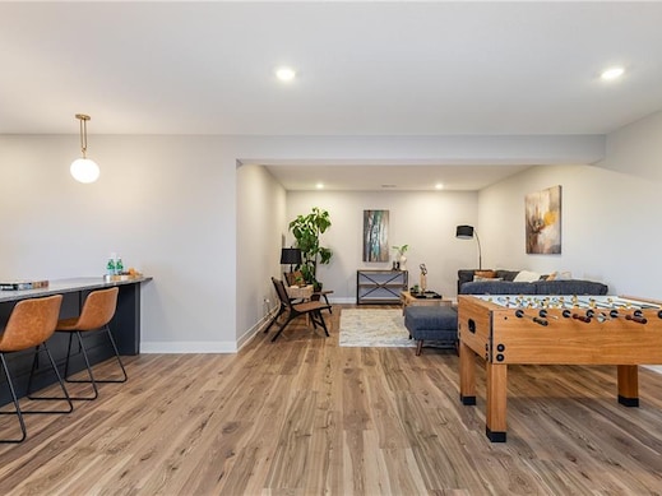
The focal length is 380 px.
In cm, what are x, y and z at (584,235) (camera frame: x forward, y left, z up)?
(479, -319, 16)

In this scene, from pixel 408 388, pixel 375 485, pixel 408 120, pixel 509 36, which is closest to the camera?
pixel 375 485

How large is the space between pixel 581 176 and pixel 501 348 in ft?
12.1

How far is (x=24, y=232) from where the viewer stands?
4.32 meters

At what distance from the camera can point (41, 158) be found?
4.33m

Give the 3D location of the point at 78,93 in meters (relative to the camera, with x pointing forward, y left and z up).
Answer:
(3.19, 2.16, 1.32)

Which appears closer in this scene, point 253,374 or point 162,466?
point 162,466

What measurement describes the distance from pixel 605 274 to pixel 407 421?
3295mm

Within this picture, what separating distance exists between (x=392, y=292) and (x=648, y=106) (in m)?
5.69

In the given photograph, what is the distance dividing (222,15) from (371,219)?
6.65 meters

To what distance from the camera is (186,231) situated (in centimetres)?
438

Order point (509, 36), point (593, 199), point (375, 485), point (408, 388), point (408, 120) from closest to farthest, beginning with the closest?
point (375, 485) < point (509, 36) < point (408, 388) < point (408, 120) < point (593, 199)

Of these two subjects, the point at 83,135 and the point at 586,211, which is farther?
the point at 586,211

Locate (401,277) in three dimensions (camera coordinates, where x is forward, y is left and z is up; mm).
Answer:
(8518, -1575, -662)

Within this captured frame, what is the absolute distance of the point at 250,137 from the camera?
174 inches

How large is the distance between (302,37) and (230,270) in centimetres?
277

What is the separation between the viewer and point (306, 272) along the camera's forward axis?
7.21 metres

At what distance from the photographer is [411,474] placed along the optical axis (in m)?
2.00

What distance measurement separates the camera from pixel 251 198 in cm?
518

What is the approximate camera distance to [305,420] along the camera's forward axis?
264cm

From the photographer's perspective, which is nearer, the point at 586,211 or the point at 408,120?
the point at 408,120

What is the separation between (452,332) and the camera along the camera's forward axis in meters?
4.34

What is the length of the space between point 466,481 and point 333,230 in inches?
270
